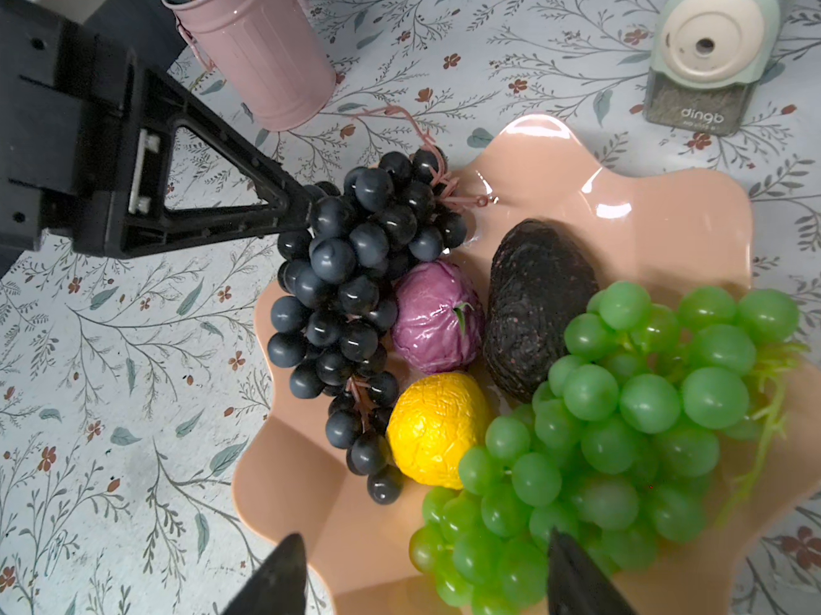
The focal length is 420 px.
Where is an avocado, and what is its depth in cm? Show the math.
Location: (543, 274)
Edge pixels: (492, 379), (565, 234)
Size in pixels = √((565 - 492)² + (379 - 234)²) = 162 px
Physical size ≈ 8.0 cm
Depth = focal length × physical size / size in pixels = 420 × 8.0 / 162 = 20.7 cm
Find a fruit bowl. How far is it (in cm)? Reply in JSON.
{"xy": [662, 232], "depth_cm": 20.2}
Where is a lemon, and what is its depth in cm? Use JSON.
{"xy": [439, 418], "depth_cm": 19.0}
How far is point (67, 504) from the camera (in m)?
0.308
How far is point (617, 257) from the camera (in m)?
0.222
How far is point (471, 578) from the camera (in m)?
0.156
